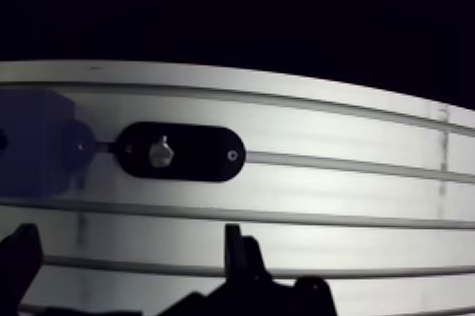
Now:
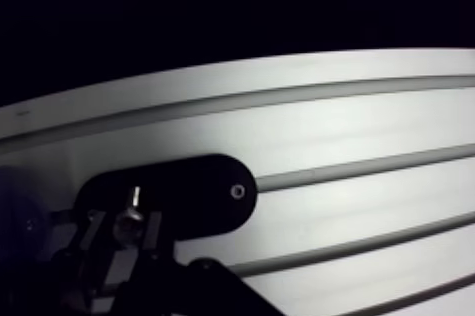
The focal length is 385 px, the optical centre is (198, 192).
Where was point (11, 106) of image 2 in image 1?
[86, 60]
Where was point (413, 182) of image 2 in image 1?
[360, 183]
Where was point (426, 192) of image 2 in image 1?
[369, 193]
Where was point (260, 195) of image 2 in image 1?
[246, 163]
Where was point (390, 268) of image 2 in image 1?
[332, 243]
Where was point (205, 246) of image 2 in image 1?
[201, 191]
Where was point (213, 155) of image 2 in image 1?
[221, 128]
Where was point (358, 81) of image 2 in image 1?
[333, 103]
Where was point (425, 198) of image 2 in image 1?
[368, 197]
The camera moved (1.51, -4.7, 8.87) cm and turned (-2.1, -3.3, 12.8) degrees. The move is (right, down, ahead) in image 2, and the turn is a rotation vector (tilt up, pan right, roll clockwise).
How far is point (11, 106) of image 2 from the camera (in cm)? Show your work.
Same point in image 1: (86, 60)
Lens distortion: too large to triangulate
Estimated depth ≈ 21.2 cm
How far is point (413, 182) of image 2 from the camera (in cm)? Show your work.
Same point in image 1: (360, 183)
Lens distortion: too large to triangulate
Estimated depth ≈ 22.5 cm
